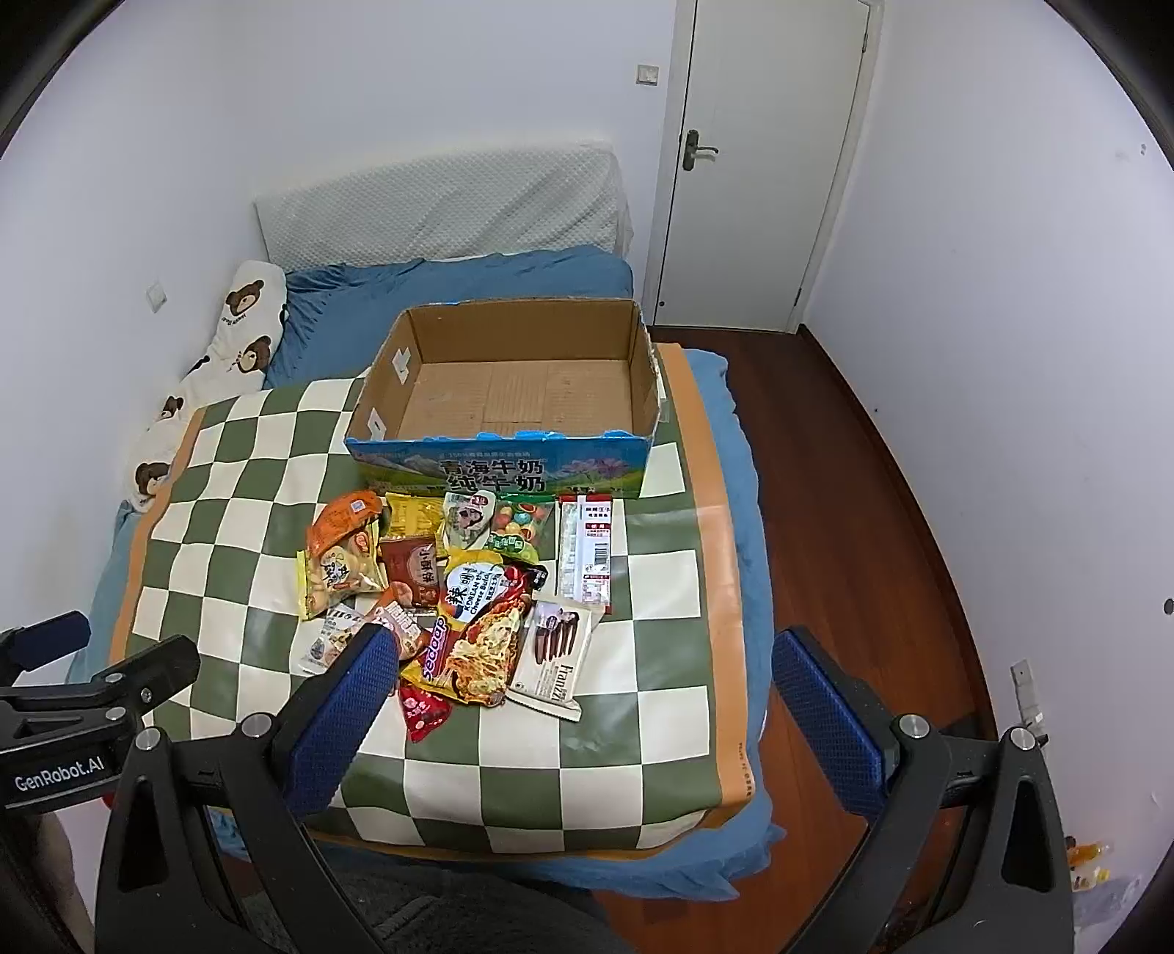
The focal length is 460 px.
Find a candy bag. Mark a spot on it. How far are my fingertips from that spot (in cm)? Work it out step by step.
Where the fingertips would meet: at (592, 620), depth ≈ 12.9 cm
Candy bag: at (519, 518), depth ≈ 50.6 cm
Ahead = object depth - fingertip depth = 50.6 - 12.9 = 37.7 cm
Right of the fingertips ≈ -7.8 cm
Down from the fingertips ≈ -1.0 cm
Total distance = sqrt(ahead^2 + right^2 + down^2) = sqrt(37.7^2 + (-7.8)^2 + (-1.0)^2) = 38.5 cm
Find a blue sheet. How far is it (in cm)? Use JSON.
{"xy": [336, 343], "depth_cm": 120.8}
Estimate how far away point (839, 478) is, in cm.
156.9
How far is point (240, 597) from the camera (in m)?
0.441
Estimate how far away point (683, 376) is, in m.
0.633
